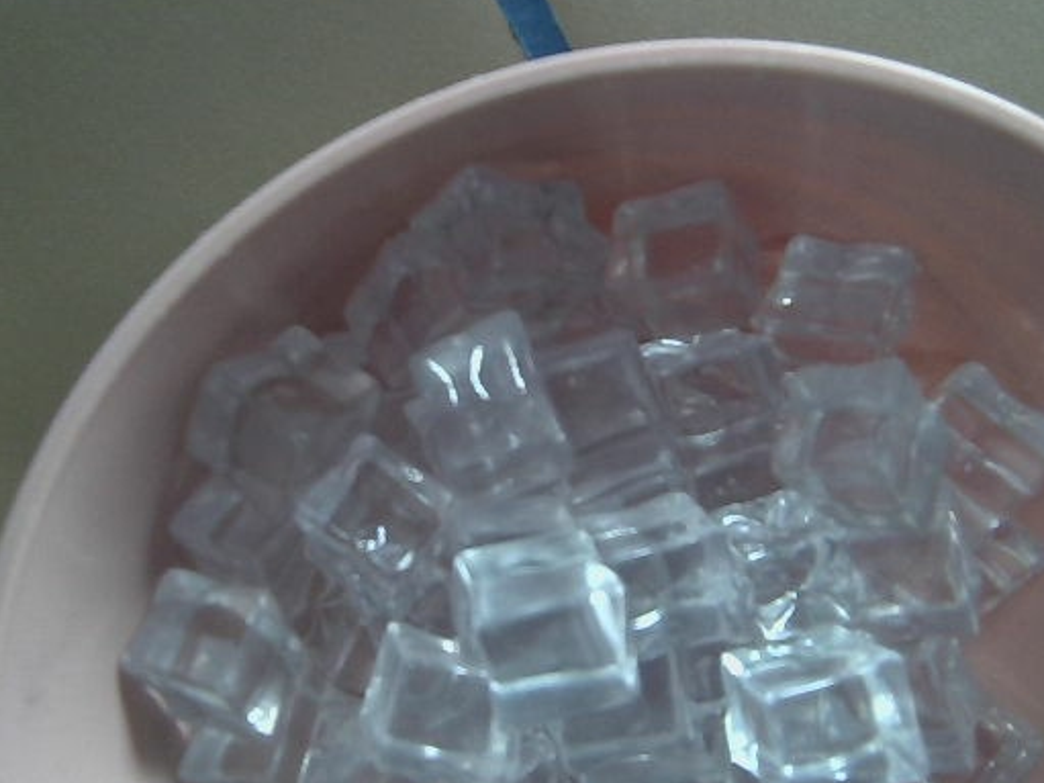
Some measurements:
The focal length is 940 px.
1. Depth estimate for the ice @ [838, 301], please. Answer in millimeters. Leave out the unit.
174
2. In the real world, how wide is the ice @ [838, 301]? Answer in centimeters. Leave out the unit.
2.7
